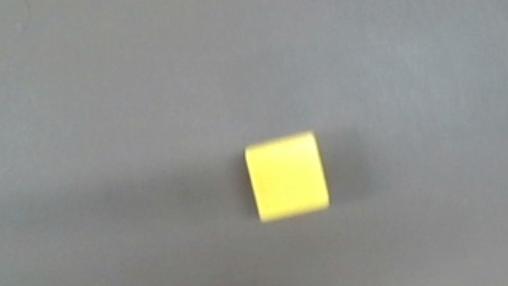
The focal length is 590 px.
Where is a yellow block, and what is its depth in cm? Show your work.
Pixel: (284, 176)
Edges: (273, 140), (291, 216)
Size in the image = √((291 - 273)² + (216 - 140)²) = 78 px
Actual size ≈ 5.4 cm
Distance = focal length · actual size / size in the image = 590 · 5.4 / 78 = 40.8 cm
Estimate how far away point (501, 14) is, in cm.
42.4
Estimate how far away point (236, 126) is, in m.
0.441
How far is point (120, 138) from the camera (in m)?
0.443
